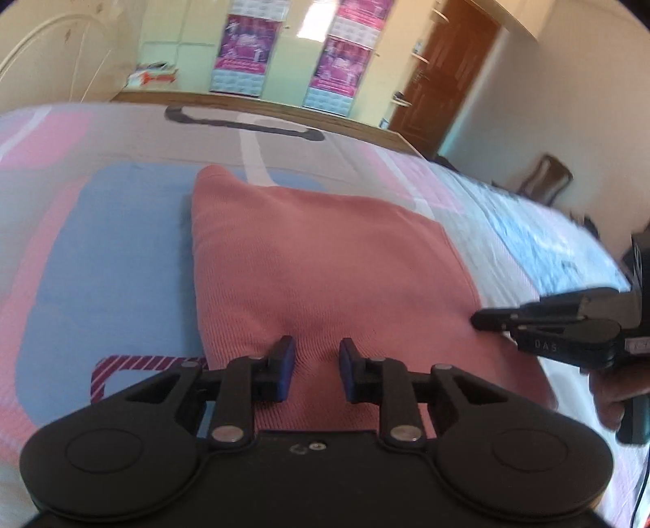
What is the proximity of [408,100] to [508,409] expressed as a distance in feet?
10.91

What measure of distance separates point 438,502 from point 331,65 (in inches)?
99.95

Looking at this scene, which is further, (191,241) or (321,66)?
(321,66)

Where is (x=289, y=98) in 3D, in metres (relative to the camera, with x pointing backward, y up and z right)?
(-2.077, 1.414, -0.236)

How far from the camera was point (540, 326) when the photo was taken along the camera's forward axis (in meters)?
0.16

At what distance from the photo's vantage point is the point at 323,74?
6.496 ft

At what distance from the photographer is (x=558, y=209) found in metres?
1.97

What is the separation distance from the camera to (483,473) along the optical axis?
44mm

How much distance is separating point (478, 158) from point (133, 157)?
3424mm

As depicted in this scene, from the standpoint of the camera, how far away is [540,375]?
0.19m

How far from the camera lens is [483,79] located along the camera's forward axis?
2494 millimetres

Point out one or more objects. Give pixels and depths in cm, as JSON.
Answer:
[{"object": "salmon-pink knitted garment", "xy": [325, 276], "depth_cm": 19.1}, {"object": "wooden chair", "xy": [547, 178], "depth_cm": 203.5}]

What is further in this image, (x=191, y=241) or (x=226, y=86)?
(x=226, y=86)

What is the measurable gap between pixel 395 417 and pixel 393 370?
0.03 meters

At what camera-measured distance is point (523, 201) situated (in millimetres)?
667

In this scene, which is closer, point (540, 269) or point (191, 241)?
point (191, 241)

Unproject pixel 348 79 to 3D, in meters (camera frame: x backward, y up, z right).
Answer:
(-2.056, 1.598, 0.237)

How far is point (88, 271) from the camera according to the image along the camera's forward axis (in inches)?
6.34
